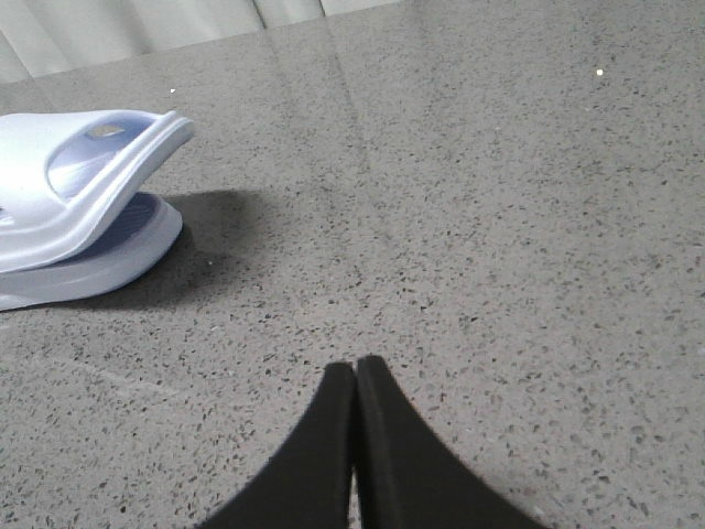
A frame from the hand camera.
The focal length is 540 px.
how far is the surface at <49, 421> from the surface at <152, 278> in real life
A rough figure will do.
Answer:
4 in.
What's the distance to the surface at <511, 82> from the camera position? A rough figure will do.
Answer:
14 in.
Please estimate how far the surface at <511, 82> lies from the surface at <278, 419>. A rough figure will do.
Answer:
10 in.
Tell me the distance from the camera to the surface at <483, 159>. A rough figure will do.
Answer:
12 in.
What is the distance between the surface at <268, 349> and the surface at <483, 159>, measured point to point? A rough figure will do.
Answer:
6 in.
